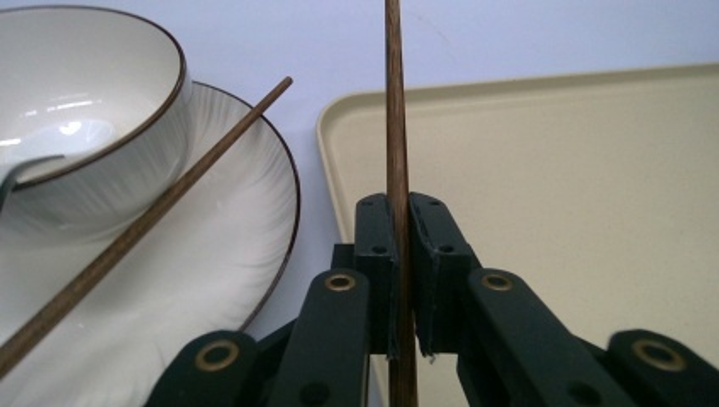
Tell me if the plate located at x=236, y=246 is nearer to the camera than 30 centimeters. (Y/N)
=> Y
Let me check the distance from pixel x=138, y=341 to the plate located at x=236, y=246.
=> 5.4 centimeters
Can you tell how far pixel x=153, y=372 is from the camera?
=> 13.8 centimeters
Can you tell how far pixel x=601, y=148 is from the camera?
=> 24.3 centimeters
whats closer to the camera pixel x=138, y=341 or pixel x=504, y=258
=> Pixel x=138, y=341
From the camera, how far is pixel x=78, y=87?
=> 17.7 centimeters
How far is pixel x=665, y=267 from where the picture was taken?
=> 19.2 centimeters
